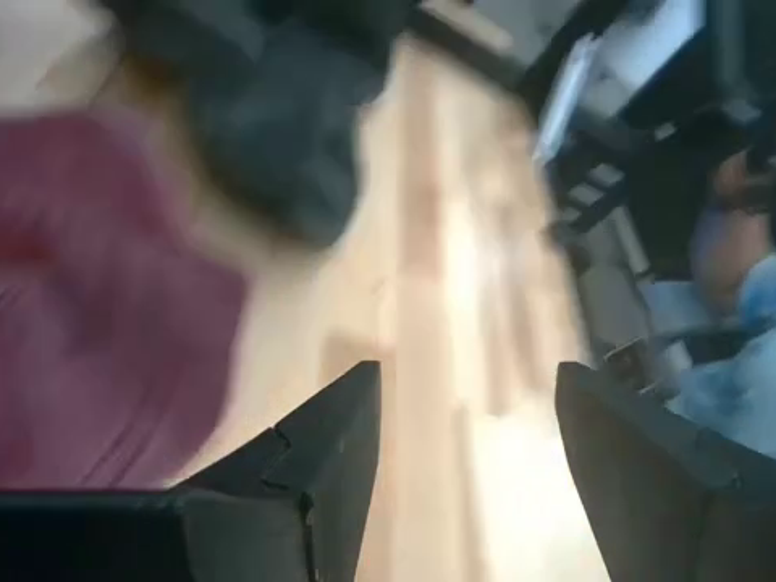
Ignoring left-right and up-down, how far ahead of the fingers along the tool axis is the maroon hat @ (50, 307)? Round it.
12 cm.

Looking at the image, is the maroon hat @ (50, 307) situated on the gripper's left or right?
Left.

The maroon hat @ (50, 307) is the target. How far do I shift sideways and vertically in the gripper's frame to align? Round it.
Left by 18 cm / down by 3 cm.

